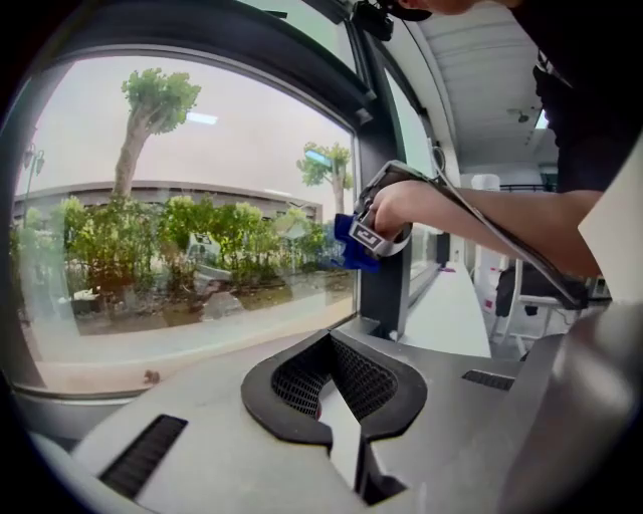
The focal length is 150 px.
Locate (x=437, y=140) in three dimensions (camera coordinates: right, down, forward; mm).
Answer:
(2026, -2054, 1953)

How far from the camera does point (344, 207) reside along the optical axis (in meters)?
0.39

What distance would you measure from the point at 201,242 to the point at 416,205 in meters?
0.31

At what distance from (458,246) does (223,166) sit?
8.133ft

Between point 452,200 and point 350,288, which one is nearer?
point 452,200

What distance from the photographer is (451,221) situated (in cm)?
15.0

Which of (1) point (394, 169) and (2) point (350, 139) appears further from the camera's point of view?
(2) point (350, 139)

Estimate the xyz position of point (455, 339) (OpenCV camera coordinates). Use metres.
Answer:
(0.358, 0.235, 0.304)

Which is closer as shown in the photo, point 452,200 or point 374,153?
point 452,200

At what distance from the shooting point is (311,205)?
33.3cm

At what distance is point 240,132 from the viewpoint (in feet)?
0.71

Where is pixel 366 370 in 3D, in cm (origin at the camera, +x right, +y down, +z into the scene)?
(2.2, 6.2, 6.7)

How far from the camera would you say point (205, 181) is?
0.640ft

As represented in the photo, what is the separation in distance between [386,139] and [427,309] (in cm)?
61.4

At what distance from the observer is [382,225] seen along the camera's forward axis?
0.21 metres

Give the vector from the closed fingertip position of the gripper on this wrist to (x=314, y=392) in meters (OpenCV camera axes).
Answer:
(-0.014, 0.039, -0.030)

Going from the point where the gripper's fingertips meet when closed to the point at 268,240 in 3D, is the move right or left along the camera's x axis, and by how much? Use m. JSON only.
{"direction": "left", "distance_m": 0.112}

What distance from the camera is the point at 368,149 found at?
0.36 m

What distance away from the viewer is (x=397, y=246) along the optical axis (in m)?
0.22

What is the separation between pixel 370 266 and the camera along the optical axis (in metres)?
0.32

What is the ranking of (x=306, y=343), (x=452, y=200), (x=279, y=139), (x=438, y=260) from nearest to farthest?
(x=306, y=343) → (x=452, y=200) → (x=279, y=139) → (x=438, y=260)

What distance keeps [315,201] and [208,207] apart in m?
0.22

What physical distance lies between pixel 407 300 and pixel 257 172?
443 millimetres

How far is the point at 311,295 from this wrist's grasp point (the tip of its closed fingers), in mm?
241

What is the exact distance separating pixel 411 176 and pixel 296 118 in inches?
11.52

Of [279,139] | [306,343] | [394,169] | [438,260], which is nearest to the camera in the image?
[306,343]

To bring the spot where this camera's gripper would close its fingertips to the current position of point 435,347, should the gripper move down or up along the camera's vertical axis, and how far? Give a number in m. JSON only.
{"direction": "down", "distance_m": 0.183}
